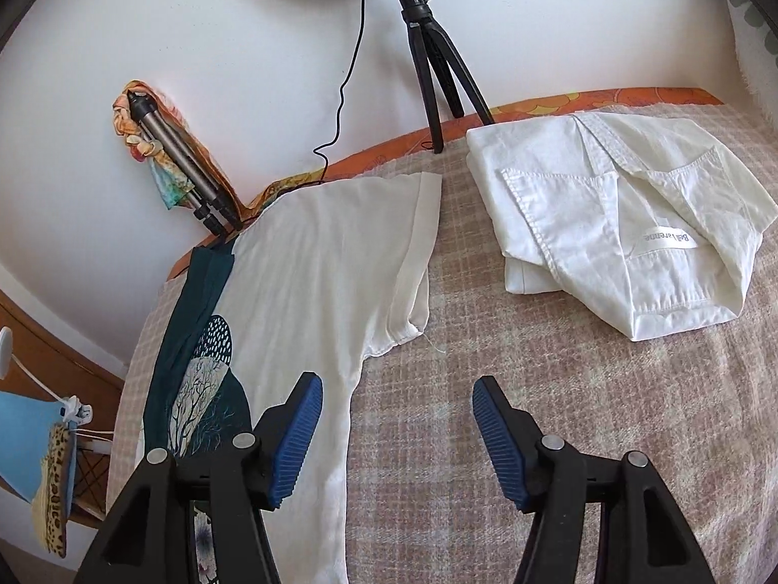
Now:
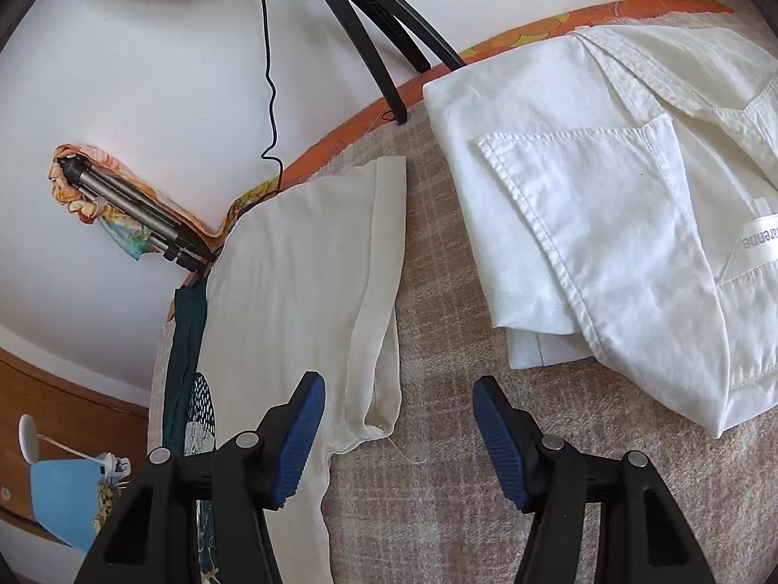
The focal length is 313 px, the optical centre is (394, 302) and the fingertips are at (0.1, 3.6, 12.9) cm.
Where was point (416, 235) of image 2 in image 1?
[445, 225]
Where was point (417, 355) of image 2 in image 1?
[440, 292]
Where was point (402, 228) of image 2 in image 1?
[436, 219]
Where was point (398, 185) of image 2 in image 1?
[436, 193]
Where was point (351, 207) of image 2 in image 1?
[398, 201]
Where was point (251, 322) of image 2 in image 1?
[291, 273]
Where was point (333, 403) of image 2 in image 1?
[375, 319]
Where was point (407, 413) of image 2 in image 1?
[431, 327]
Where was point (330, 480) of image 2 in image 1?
[361, 379]
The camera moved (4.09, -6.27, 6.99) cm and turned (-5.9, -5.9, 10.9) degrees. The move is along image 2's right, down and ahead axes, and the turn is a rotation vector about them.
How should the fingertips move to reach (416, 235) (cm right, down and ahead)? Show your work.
In image 1: (445, 225)
Lens distortion: small
Corrected for the turn = (445, 225) rotated by (5.9, 5.9, -10.9) degrees = (461, 176)
Parallax in y = 176 - 235 = -59 px
Pixels from centre = 176 - 302 = -126 px
Depth = (focal length · move down - pixels from centre · move ahead) / parallax = (313 · (-6.27) - (-126) · 6.99) / (-59) = (-1962.51 - (-880.74)) / (-59) = -1081.77 / (-59) = 18.3 cm
Right of the camera = (x - centre x) · depth / focal length = (416 - 394) · 18.3 / 313 = 1.3 cm
Down from the camera = (y - centre y) · depth / focal length = (235 - 302) · 18.3 / 313 = -3.9 cm
Offset = (right, down, depth) - fingertips = (1.3, -3.9, 18.3) - (0.1, 3.6, 12.9) = (1.2, -7.5, 5.4) cm
Would the fingertips close on that exact spot? no
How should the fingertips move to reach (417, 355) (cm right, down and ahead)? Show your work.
In image 1: (440, 292)
Lens distortion: small
Corrected for the turn = (440, 292) rotated by (5.9, 5.9, -10.9) degrees = (468, 247)
Parallax in y = 247 - 355 = -108 px
Pixels from centre = 247 - 302 = -55 px
Depth = (focal length · move down - pixels from centre · move ahead) / parallax = (313 · (-6.27) - (-55) · 6.99) / (-108) = (-1962.51 - (-384.45)) / (-108) = -1578.06 / (-108) = 14.6 cm
Right of the camera = (x - centre x) · depth / focal length = (417 - 394) · 14.6 / 313 = 1.1 cm
Down from the camera = (y - centre y) · depth / focal length = (355 - 302) · 14.6 / 313 = 2.5 cm
Offset = (right, down, depth) - fingertips = (1.1, 2.5, 14.6) - (0.1, 3.6, 12.9) = (1.0, -1.1, 1.7) cm
Would the fingertips close on that exact spot? no
